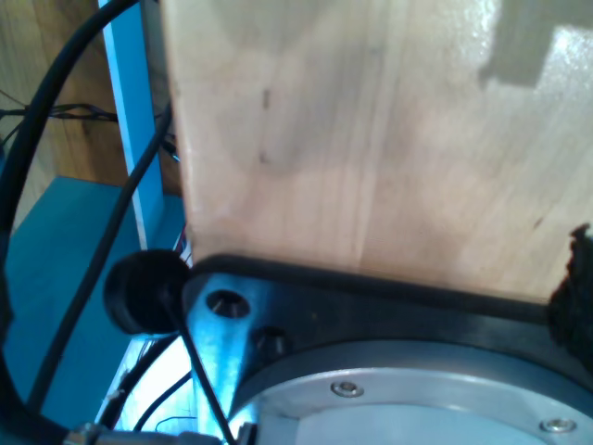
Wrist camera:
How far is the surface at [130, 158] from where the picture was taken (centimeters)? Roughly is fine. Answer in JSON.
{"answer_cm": 117}
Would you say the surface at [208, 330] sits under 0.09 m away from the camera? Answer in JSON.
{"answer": false}
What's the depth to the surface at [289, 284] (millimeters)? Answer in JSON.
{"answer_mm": 143}
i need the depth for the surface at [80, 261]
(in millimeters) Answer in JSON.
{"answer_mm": 1214}
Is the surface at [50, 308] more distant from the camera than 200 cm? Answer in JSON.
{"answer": false}
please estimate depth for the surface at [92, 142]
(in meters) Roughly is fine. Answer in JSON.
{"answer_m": 1.29}
